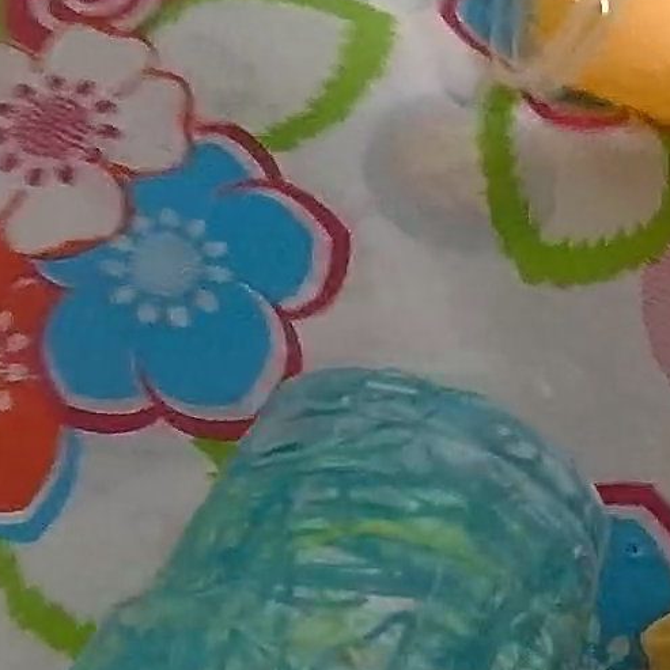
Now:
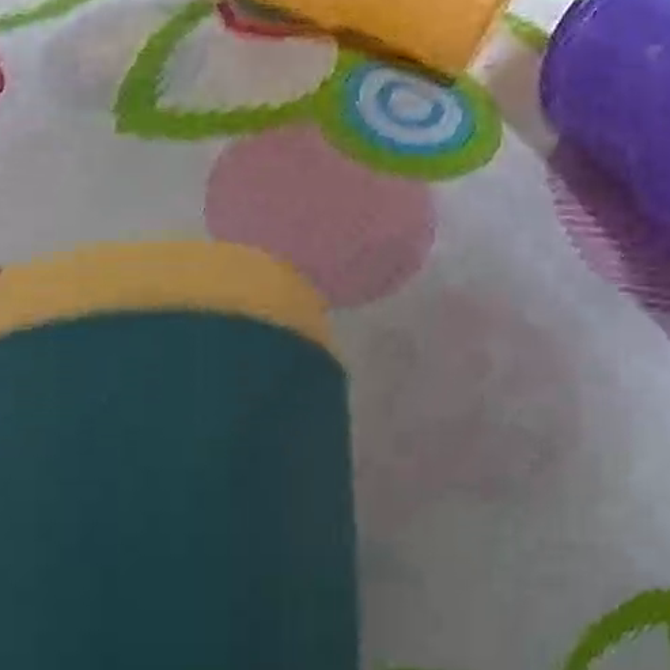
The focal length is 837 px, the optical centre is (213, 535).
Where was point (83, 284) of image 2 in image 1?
out of view
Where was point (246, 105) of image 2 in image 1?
[624, 226]
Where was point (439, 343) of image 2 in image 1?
out of view
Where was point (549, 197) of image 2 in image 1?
out of view
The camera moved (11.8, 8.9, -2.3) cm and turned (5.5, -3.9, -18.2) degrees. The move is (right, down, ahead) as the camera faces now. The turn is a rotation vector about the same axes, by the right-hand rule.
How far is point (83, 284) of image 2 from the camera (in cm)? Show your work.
In image 1: out of view, so can't triangulate
Depth ≈ 11.4 cm
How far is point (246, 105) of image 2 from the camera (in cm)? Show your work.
In image 1: (624, 226)
Lens distortion: too large to triangulate
Depth ≈ 19.5 cm
